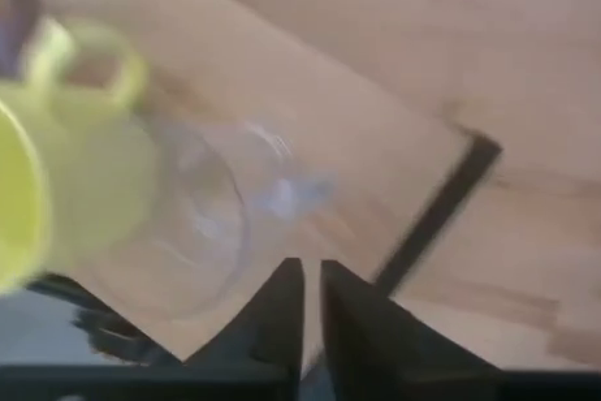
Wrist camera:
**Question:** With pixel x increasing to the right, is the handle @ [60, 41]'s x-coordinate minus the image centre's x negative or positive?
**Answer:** negative

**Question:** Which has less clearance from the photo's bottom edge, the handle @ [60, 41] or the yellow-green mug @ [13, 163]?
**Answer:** the yellow-green mug

